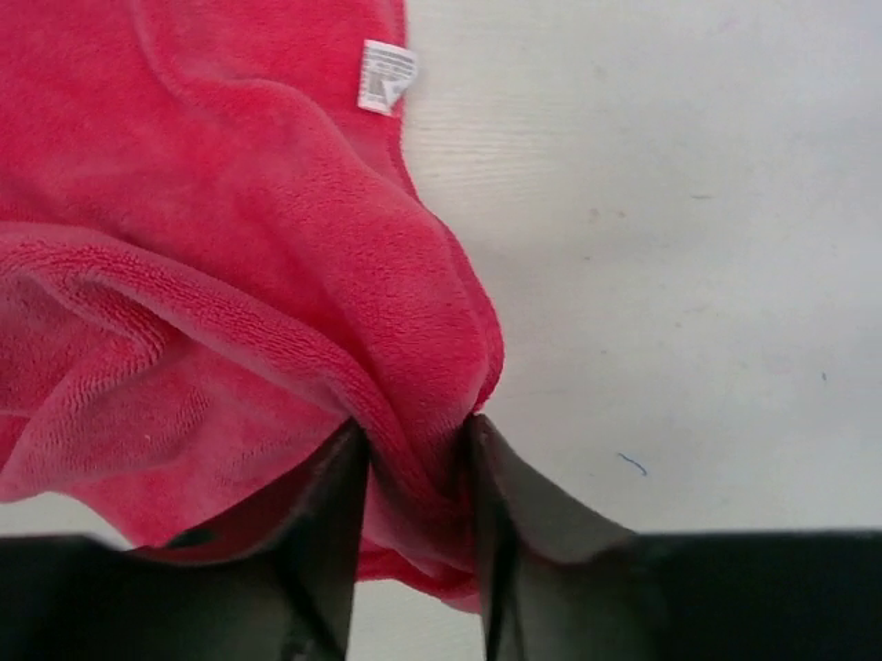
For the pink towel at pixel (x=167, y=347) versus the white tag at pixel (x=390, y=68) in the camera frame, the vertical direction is down.
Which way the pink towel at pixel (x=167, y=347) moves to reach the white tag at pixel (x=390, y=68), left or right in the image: right.
